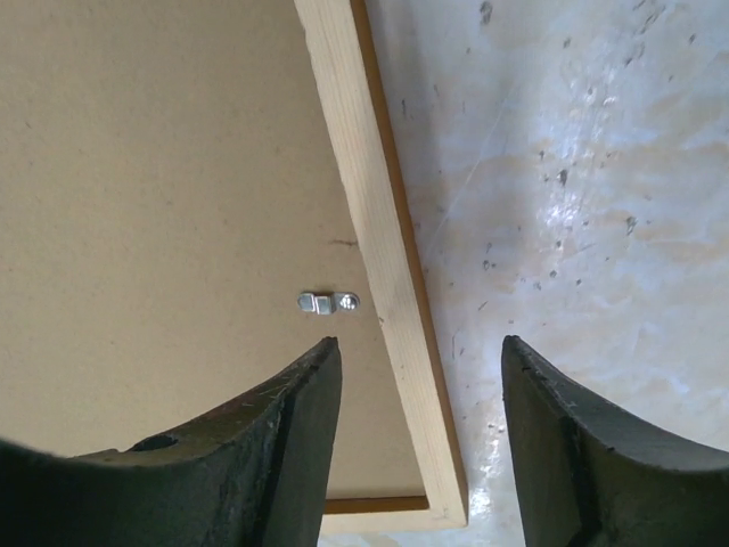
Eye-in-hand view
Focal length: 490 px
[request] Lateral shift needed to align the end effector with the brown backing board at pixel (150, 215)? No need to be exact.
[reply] Should be 4 in left.
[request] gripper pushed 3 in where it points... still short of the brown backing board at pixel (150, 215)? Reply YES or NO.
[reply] NO
